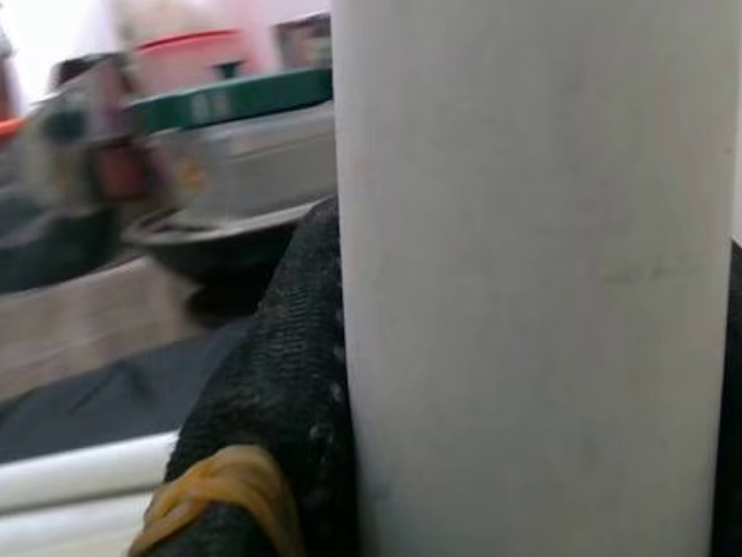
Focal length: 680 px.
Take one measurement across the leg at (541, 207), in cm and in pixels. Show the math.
Physical size ~ 3.5 cm
Edges: (340, 207), (732, 207)
Size in the image = 732 - 340 = 392 px
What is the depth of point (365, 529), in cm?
6.1
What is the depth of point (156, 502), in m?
0.060
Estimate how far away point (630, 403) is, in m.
0.055
